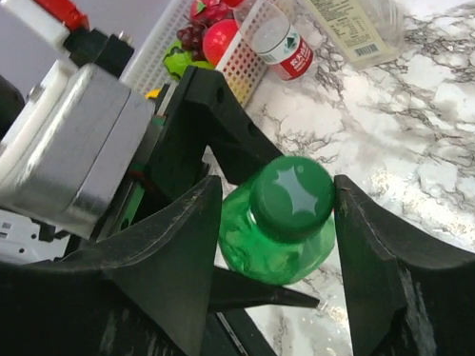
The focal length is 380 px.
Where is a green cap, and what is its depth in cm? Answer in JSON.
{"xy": [292, 192], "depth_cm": 13.6}
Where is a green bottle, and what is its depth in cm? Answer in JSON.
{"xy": [277, 232], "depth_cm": 13.6}
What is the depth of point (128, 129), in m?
0.112
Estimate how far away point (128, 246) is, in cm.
8.1
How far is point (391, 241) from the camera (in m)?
0.082
